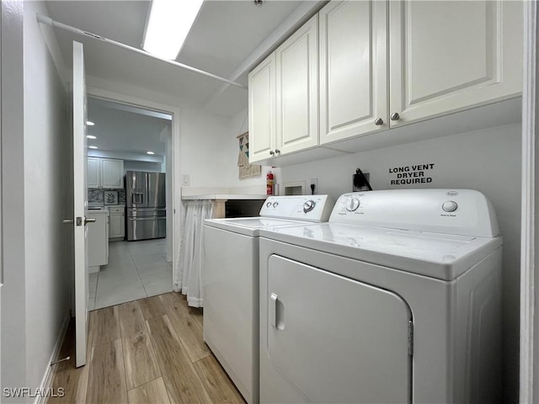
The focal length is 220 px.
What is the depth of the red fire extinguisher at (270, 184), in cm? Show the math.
Opposite edges: (270, 170), (270, 195)
Real size ≈ 24.1 cm
Size in pixels = 195 - 170 = 25 px
Distance = focal length · real size / size in pixels = 220 · 24.1 / 25 = 212.1 cm
